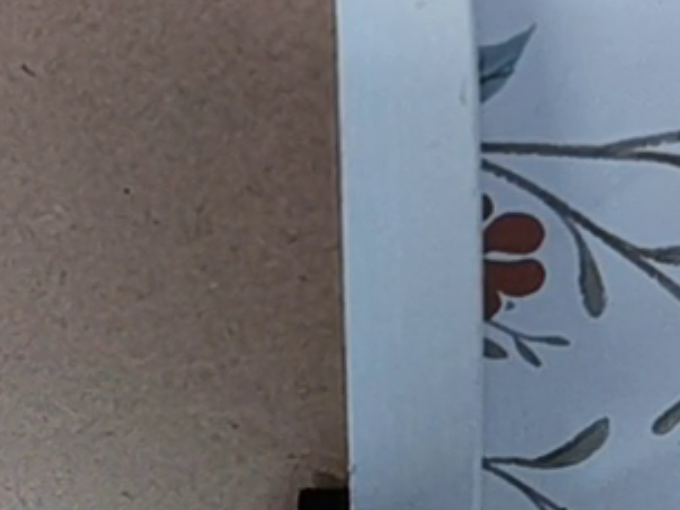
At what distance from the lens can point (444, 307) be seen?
9.3 centimetres

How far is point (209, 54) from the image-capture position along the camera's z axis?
0.094 meters

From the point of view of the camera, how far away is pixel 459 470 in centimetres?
9.5

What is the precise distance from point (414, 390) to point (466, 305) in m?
0.013

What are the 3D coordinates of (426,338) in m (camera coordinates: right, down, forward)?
(0.011, 0.010, 0.094)

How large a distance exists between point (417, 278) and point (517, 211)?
1.5 centimetres

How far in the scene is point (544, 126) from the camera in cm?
9.3

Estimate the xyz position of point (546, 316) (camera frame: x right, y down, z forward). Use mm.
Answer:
(26, 8, 95)

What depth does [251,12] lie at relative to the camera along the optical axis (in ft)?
0.305

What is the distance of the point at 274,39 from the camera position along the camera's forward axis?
93 mm

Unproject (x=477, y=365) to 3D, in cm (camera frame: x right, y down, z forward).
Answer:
(1.7, 1.4, 9.4)

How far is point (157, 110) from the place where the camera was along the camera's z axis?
0.096 m

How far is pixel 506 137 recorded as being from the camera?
0.094 m

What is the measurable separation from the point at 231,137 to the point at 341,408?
3.7 cm

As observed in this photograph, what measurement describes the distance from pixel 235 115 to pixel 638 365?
0.061 metres

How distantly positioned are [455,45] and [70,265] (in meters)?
0.059

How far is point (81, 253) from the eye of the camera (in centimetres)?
10.0

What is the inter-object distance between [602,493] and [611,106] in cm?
5.1
